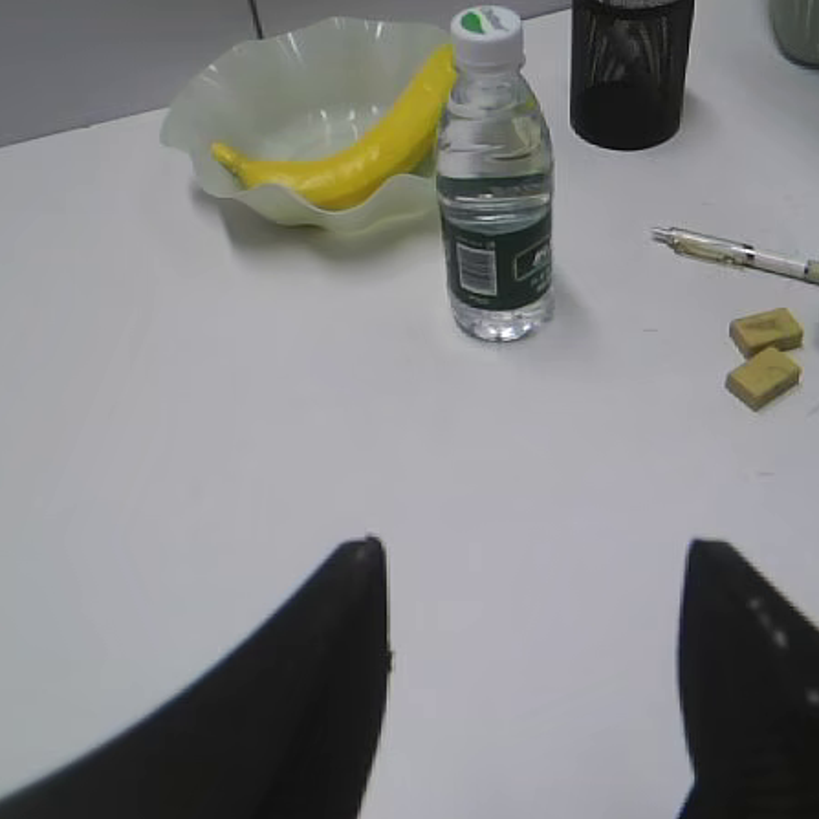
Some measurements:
Prompt: Suppose the white-green cap at pixel <488, 30> exactly fills one box and the bottle at pixel <493, 138> exactly fills another. Which box holds the white-green cap at pixel <488, 30>, the bigger box or the smaller box?
Response: the smaller box

Prompt: Held at the same distance in front of a wrist camera, which would block more of the view, the white-green cap at pixel <488, 30> or the bottle at pixel <493, 138>?
Response: the bottle

